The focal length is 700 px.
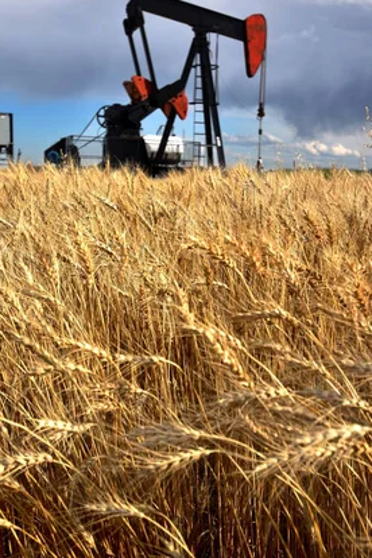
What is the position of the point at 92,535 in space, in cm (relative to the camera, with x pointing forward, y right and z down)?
(136, -18, 50)

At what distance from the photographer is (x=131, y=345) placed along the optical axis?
2.20 metres

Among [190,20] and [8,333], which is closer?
[8,333]

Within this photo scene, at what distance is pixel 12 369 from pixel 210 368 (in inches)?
22.1

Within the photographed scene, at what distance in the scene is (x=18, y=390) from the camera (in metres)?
1.79

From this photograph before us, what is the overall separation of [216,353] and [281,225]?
5.06ft

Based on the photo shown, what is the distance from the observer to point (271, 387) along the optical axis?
1124 mm

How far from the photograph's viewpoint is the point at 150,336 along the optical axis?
221 cm

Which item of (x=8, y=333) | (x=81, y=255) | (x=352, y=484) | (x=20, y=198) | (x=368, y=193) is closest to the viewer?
(x=352, y=484)

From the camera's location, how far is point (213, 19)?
12262 millimetres

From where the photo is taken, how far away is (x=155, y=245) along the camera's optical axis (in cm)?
256

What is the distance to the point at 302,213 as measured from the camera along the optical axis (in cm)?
270

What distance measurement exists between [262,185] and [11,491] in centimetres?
284

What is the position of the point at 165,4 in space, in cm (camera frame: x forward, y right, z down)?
(1253, -37, -483)

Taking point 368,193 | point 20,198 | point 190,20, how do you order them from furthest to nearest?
point 190,20 → point 20,198 → point 368,193

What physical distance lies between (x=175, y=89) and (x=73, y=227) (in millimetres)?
10100

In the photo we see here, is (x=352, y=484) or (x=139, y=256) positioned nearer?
(x=352, y=484)

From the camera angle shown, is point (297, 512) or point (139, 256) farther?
point (139, 256)

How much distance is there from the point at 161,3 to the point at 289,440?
12.5m

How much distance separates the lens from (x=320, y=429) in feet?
3.33

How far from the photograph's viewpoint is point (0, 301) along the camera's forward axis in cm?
184

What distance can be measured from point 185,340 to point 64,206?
1.59 meters

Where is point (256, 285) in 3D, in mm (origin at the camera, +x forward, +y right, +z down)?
(2215, 223, 19)
